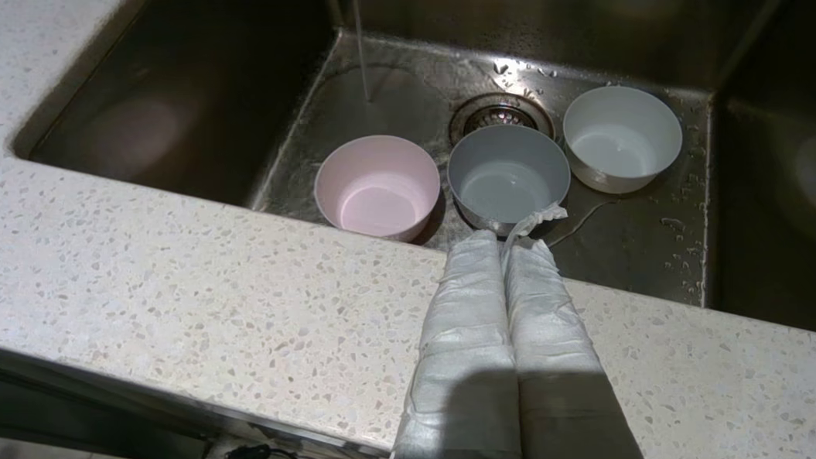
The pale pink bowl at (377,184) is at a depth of 52.9 cm.
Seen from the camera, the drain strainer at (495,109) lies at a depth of 58.1 cm.
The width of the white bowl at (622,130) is 11.5 cm.
